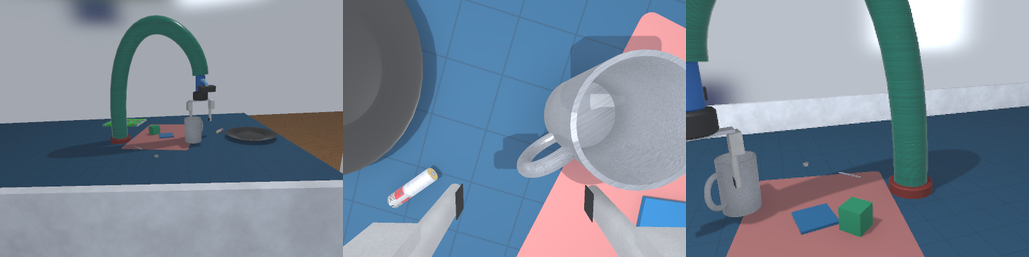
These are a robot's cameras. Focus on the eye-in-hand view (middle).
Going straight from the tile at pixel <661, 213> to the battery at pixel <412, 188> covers 25 centimeters.
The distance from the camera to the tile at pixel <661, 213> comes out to 21 centimeters.
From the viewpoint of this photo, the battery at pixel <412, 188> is 20 centimeters away.
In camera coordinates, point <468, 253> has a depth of 22 centimeters.
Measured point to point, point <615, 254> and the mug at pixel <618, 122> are 14 centimeters apart.
